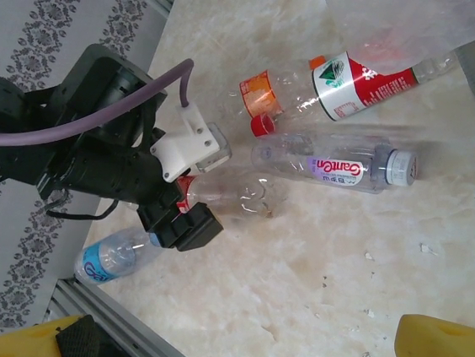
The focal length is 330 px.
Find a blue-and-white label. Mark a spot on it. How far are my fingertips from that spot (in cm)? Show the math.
Where the fingertips would meet: pixel (246, 331), depth ~ 9.3 cm
Blue-and-white label: pixel (95, 272), depth ~ 54.0 cm
Forward = object depth - fingertip depth = 54.0 - 9.3 = 44.7 cm
Right of the fingertips ~ -24.5 cm
Down from the fingertips ~ 7.3 cm
Distance = sqrt(forward**2 + right**2 + down**2) = sqrt(44.7**2 + (-24.5)**2 + 7.3**2) = 51.5 cm
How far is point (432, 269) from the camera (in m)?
0.29
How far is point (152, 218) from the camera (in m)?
0.36
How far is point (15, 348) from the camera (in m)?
0.07
